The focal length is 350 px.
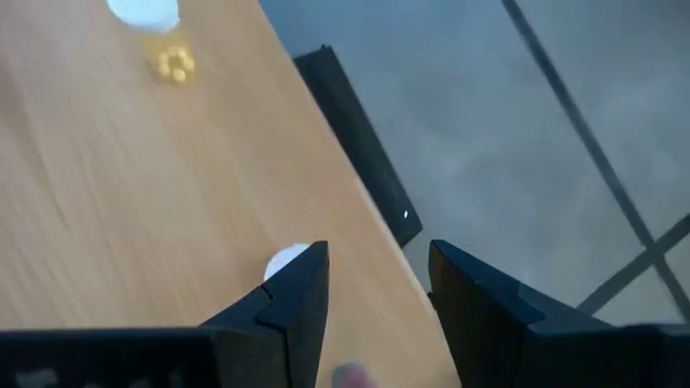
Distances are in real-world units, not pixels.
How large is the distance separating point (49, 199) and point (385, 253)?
18.4 centimetres

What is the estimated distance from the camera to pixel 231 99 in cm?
20.5

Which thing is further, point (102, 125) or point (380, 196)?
point (380, 196)

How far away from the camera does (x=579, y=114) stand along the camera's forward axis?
4.917 feet

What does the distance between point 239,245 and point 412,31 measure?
4.457 feet

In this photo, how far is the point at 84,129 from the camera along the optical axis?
0.185m

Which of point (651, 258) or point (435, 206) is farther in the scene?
point (651, 258)

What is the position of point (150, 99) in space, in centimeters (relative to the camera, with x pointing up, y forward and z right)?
(5.3, 19.4, -11.3)

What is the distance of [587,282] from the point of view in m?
1.396

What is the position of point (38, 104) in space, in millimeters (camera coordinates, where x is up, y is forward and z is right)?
(48, 181, -165)

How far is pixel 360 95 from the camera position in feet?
4.102

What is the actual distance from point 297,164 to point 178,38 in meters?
0.100

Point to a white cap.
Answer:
(283, 260)

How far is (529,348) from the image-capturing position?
0.058 m

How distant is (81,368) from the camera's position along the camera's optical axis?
3.6 centimetres

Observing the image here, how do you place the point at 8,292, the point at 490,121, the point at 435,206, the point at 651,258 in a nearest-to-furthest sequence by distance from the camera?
1. the point at 8,292
2. the point at 435,206
3. the point at 490,121
4. the point at 651,258

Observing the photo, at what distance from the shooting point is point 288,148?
209 millimetres

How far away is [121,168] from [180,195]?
34 millimetres
